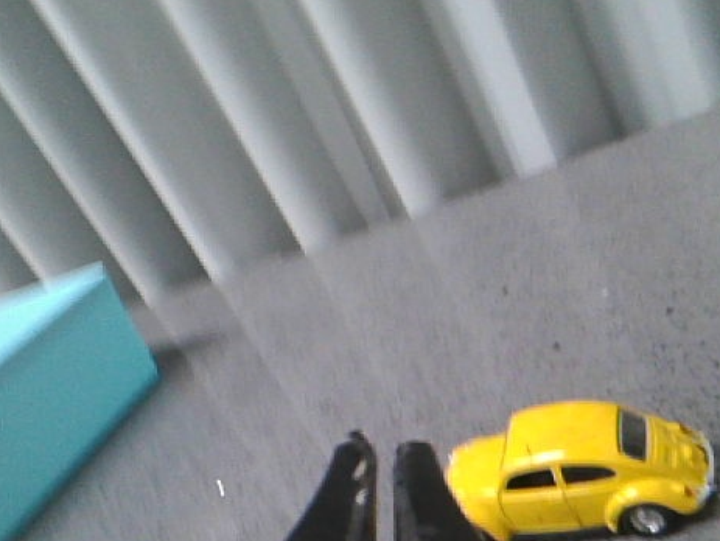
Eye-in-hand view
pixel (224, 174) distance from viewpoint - 787 millimeters
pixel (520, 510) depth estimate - 289 millimeters
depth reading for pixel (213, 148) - 776 millimeters
